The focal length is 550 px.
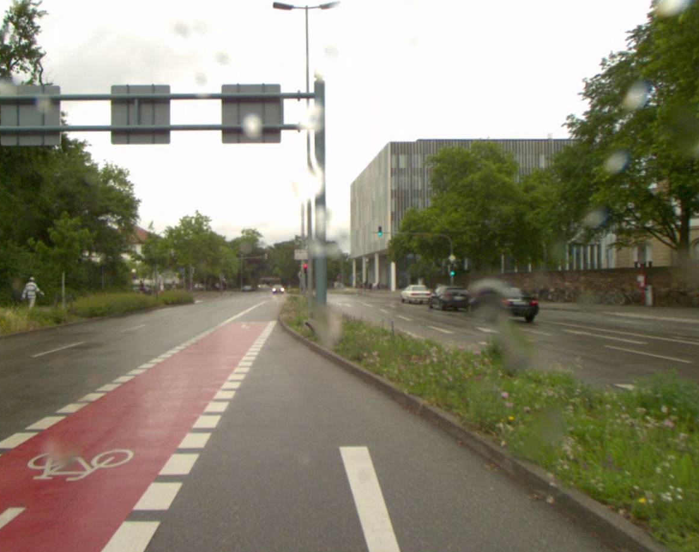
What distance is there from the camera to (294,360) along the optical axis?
1108 cm

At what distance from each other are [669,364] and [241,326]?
12.6m

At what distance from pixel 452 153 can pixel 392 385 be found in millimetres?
53911

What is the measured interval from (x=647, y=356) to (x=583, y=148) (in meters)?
22.4

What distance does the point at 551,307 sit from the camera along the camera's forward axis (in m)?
35.1

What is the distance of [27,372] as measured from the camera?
32.4 feet

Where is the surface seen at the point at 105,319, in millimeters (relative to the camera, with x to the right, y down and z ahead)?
(-11401, 2035, 23671)

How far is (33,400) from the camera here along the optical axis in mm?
7472

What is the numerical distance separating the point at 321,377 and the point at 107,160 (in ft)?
180

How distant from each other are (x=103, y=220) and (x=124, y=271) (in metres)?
5.87

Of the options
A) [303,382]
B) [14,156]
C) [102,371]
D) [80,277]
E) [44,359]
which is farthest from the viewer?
[80,277]

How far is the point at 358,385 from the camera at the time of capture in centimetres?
847

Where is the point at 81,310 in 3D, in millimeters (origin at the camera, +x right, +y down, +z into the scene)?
(-11893, 1518, 22380)

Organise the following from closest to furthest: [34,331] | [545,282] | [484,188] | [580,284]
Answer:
[34,331] < [580,284] < [545,282] < [484,188]

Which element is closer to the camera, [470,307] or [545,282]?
[470,307]

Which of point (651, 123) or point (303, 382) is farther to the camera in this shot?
point (651, 123)

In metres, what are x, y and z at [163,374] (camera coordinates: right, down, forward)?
(-3.53, 1.83, 9.70)

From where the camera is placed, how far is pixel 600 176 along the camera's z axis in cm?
2769

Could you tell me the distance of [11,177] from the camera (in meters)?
26.5

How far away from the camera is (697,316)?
2628cm

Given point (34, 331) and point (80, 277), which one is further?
point (80, 277)

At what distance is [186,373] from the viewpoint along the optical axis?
32.1 ft

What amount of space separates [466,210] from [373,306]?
2112cm
